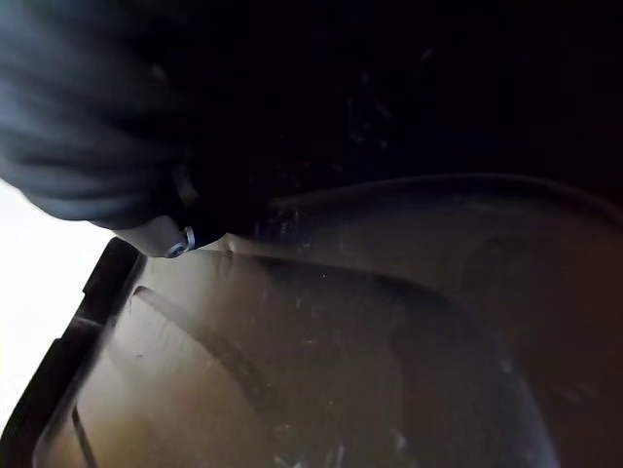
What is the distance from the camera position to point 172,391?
0.118 meters

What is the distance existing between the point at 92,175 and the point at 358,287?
69mm

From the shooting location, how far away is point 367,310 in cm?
8.0

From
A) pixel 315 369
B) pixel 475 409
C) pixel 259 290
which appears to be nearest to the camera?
pixel 475 409

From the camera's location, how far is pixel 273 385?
0.091 meters

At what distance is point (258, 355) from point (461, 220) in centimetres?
6.9

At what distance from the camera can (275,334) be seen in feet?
0.312

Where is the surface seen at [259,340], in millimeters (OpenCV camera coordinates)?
(-12, 29, 98)

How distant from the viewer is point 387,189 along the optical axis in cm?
8.5

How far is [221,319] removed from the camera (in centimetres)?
11.3

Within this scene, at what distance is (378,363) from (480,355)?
2.2 cm

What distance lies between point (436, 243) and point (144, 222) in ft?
0.256

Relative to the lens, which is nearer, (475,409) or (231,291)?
(475,409)

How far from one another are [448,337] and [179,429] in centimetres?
9.7

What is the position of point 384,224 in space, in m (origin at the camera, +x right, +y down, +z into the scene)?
(0.024, -0.007, 0.084)

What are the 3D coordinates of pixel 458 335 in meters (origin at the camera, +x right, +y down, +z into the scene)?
(0.035, 0.019, 0.067)

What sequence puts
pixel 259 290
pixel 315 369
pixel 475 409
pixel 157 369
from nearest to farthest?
1. pixel 475 409
2. pixel 315 369
3. pixel 259 290
4. pixel 157 369

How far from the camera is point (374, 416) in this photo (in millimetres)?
71

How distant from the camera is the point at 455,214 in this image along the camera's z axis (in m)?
0.074

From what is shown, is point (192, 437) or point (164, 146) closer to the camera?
point (164, 146)

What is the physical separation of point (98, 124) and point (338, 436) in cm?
8.6

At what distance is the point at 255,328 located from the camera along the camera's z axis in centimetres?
10.1

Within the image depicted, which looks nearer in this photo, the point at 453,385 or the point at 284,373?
the point at 453,385
